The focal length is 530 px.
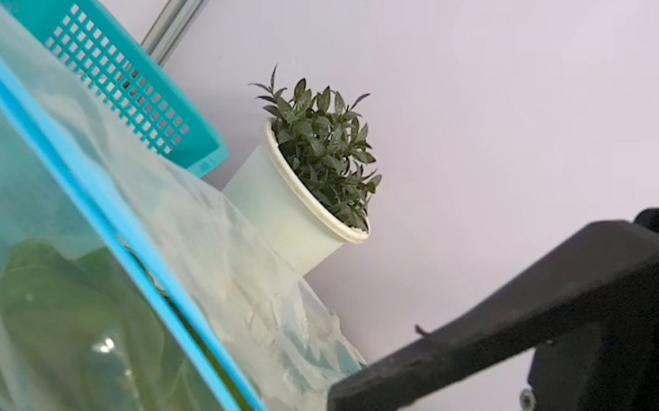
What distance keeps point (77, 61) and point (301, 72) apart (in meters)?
0.288

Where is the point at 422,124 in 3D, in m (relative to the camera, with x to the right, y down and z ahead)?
(0.108, -0.088, 0.707)

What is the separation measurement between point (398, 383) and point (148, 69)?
50.8 centimetres

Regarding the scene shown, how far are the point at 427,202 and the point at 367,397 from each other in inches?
23.80

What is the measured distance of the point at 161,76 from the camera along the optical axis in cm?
55.8

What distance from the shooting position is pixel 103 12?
545 millimetres

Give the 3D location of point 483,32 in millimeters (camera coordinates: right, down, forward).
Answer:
(169, -178, 680)

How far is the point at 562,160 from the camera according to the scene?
2.219 feet

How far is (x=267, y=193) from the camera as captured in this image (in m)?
0.559

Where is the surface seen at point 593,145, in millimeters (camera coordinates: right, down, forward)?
(289, -56, 668)

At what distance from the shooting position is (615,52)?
2.144ft

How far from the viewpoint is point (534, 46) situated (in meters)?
0.671

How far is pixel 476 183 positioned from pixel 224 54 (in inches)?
14.47

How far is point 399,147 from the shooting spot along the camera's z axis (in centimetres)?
71.6

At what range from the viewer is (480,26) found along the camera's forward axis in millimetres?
680

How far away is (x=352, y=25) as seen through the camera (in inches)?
28.02
